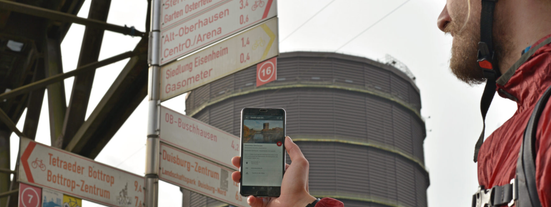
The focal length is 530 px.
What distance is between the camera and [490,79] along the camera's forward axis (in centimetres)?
138

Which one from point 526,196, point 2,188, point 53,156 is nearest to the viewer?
point 526,196

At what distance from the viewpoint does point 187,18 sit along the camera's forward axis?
14.1 feet

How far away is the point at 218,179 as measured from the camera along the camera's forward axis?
4.24 meters

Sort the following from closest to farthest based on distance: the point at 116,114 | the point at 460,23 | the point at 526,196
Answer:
the point at 526,196 → the point at 460,23 → the point at 116,114

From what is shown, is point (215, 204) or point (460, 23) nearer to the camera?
point (460, 23)

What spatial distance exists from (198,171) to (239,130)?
21.6 meters

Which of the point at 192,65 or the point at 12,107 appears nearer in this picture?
the point at 192,65

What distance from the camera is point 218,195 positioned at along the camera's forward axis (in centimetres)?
422

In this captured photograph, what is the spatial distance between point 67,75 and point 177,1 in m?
1.62

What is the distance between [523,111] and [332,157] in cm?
2276

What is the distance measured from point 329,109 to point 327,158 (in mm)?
2271

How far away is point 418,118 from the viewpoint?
2784 centimetres

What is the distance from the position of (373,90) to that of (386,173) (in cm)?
409

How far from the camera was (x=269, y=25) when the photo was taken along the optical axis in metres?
4.06

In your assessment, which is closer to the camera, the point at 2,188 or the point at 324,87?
the point at 2,188

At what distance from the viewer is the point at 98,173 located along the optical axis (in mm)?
4101

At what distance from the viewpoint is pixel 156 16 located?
445 cm

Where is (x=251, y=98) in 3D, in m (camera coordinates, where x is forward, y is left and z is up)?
(24.49, 1.12, 0.24)

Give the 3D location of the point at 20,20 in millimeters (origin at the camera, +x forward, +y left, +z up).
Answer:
(7271, 3518, 1147)

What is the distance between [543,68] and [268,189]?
1.21m

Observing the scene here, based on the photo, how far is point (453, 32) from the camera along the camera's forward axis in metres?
1.45

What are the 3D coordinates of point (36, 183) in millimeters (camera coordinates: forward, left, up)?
(3981, 1802, -601)
